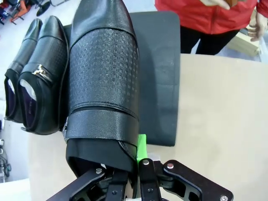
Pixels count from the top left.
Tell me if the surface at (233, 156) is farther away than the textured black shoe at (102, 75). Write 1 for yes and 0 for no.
1

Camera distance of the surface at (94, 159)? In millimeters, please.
Around 99 millimeters.

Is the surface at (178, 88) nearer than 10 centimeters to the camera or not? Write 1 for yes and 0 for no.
0

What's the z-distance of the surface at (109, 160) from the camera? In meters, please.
Around 0.099 meters.

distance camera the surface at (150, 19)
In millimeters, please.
Around 261 millimeters.

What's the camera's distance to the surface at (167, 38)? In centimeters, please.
Around 25.7 centimeters.

